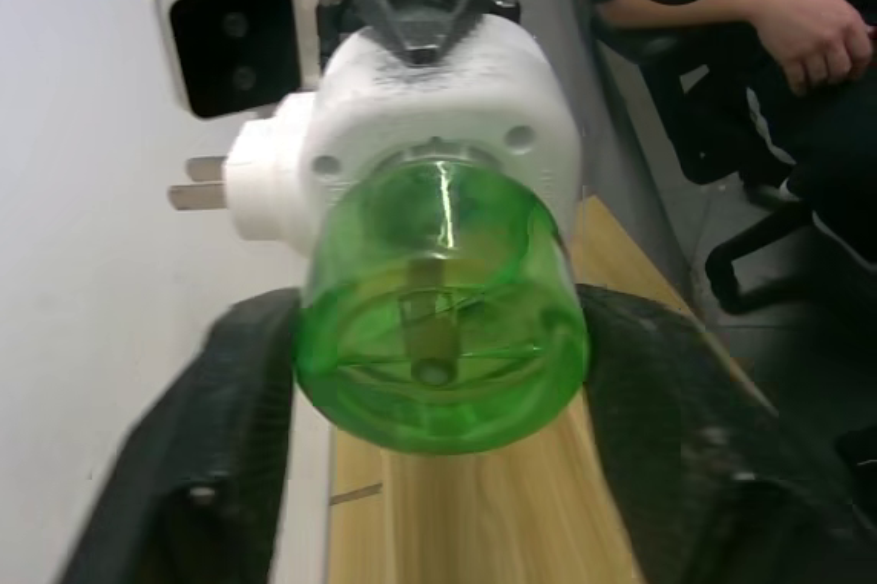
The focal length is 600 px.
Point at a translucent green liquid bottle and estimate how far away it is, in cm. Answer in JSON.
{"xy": [442, 336], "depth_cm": 8.8}
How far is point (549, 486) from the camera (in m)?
0.375
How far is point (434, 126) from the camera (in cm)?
10.8
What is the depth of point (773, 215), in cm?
103.0
